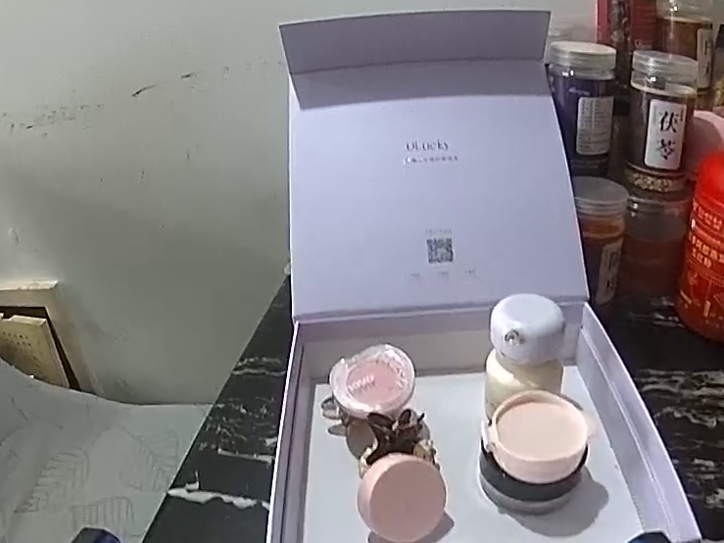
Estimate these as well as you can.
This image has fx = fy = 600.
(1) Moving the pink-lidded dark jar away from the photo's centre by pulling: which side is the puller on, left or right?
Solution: right
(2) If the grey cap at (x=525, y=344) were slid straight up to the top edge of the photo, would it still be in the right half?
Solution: yes
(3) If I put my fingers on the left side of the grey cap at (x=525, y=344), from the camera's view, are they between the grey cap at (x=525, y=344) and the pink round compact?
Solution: yes
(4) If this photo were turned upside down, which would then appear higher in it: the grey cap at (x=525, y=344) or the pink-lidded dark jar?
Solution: the pink-lidded dark jar
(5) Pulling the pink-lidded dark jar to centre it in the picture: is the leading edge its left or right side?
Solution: left
